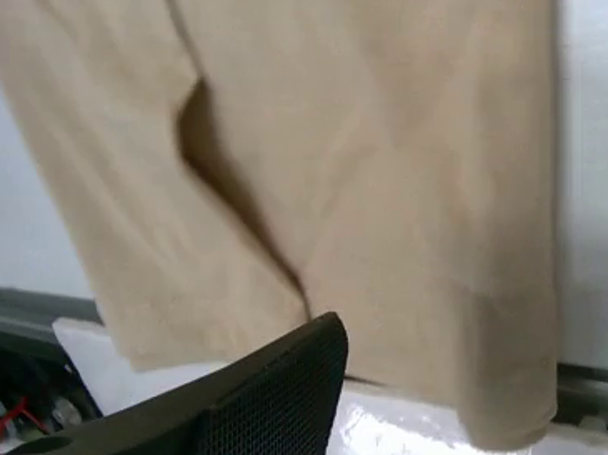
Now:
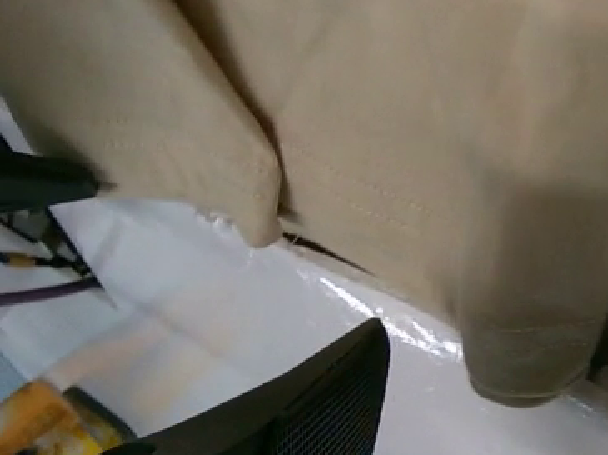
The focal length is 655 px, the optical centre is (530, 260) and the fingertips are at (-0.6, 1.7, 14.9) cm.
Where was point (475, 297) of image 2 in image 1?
[461, 367]
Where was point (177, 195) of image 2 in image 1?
[219, 353]
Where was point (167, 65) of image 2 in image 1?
[217, 249]
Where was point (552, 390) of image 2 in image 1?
[533, 425]
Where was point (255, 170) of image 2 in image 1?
[287, 315]
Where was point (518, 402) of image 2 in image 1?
[509, 445]
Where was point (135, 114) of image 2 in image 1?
[188, 293]
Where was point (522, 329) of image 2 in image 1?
[497, 379]
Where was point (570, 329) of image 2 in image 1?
[533, 369]
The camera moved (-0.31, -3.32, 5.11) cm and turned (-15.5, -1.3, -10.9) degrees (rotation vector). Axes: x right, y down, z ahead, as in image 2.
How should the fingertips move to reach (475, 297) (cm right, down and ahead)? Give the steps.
Same point in image 1: (461, 367)
Lens distortion: small
Corrected for the turn = (461, 367) rotated by (15.5, 1.3, 10.9) degrees = (474, 176)
Shift in y = 176 - 297 = -121 px
Pixels from centre = 176 - 260 = -84 px
Depth = (focal length * move down - pixels from centre * move ahead) / shift = (655 * (-3.32) - (-84) * 5.11) / (-121) = (-2174.6 - (-429.24)) / (-121) = -1745.36 / (-121) = 14.4 cm
Right of the camera = (x - centre x) * depth / focal length = (475 - 530) * 14.4 / 655 = -1.2 cm
Down from the camera = (y - centre y) * depth / focal length = (297 - 260) * 14.4 / 655 = 0.8 cm
Offset = (right, down, depth) - fingertips = (-1.2, 0.8, 14.4) - (-0.6, 1.7, 14.9) = (-0.6, -0.9, -0.5) cm
Between the fingers? yes
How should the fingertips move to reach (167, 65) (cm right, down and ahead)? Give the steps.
Same point in image 1: (217, 249)
Lens distortion: small
Corrected for the turn = (217, 249) rotated by (15.5, 1.3, 10.9) degrees = (244, 7)
Shift in x = 244 - 167 = 77 px
Pixels from centre = 244 - 530 = -286 px
Depth = (focal length * move right - pixels from centre * move ahead) / shift = (655 * (-0.31) - (-286) * 5.11) / 77 = (-203.05 - (-1461.46)) / 77 = 1258.41 / 77 = 16.3 cm
Right of the camera = (x - centre x) * depth / focal length = (167 - 530) * 16.3 / 655 = -9.0 cm
Down from the camera = (y - centre y) * depth / focal length = (65 - 260) * 16.3 / 655 = -4.9 cm
Offset = (right, down, depth) - fingertips = (-9.0, -4.9, 16.3) - (-0.6, 1.7, 14.9) = (-8.4, -6.6, 1.4) cm
Between the fingers? no
